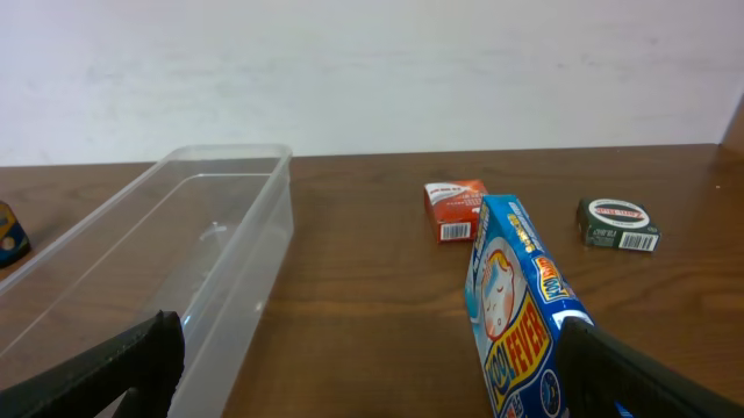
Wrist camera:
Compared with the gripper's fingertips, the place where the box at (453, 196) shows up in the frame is higher.
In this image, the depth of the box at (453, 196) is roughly 421 mm.
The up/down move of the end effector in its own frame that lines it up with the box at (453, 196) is 93 mm down.
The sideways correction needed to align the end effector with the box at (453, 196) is 93 mm right.
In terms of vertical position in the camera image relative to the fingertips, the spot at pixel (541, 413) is further down.
